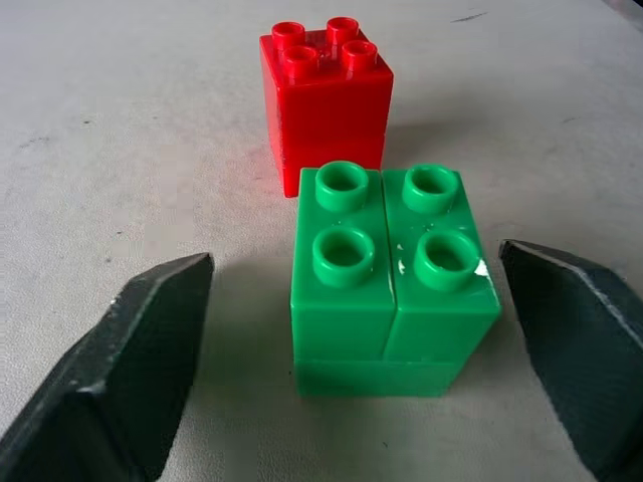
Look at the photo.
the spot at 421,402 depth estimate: 8.2 centimeters.
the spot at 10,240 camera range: 10.7 centimeters.
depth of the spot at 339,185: 7.8 centimeters.
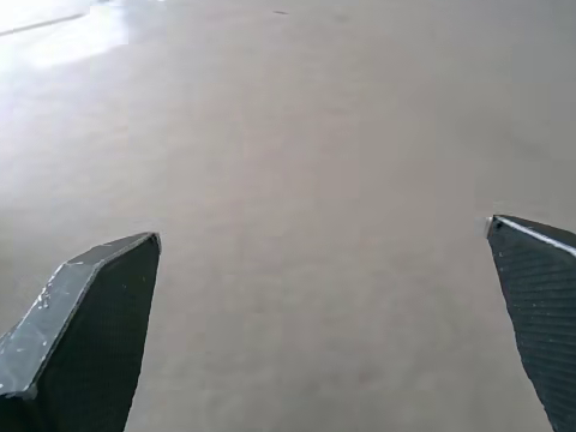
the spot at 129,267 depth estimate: 8.2 centimeters.
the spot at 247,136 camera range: 18.2 centimeters.
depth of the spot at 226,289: 13.3 centimeters.
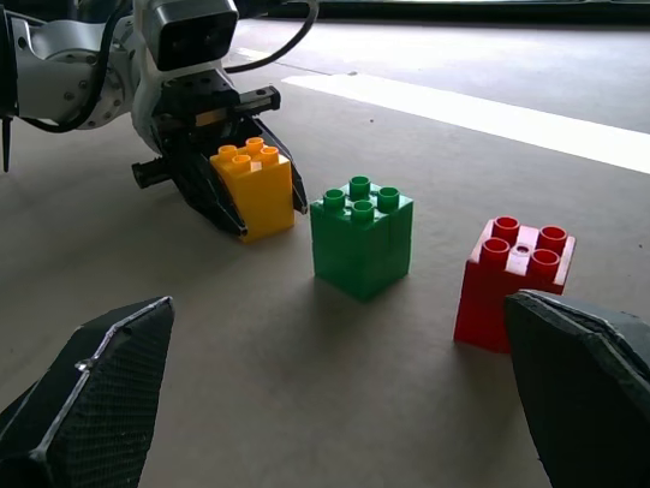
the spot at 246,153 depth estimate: 25.1 centimeters.
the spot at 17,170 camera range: 33.3 centimeters.
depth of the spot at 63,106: 30.0 centimeters.
